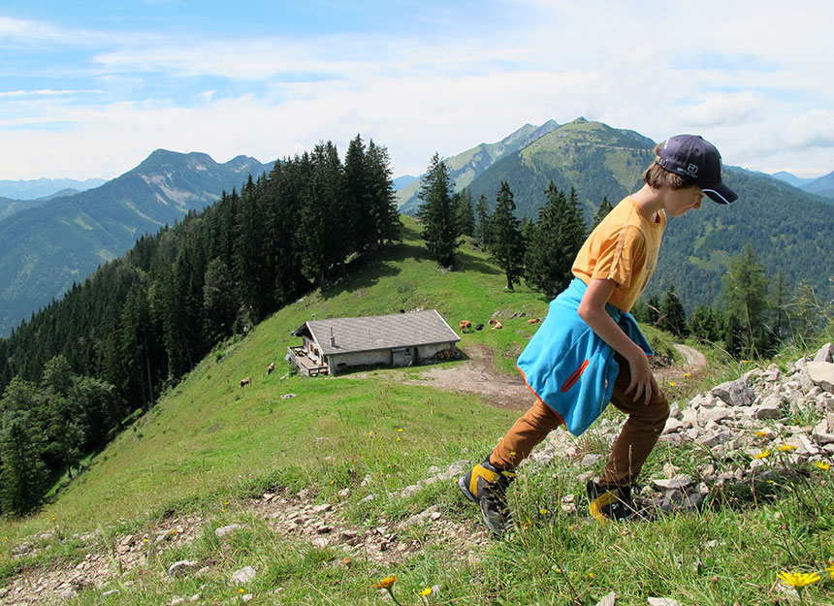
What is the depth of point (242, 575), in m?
3.980
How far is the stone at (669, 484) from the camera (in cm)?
375.8
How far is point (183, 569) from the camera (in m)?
4.574
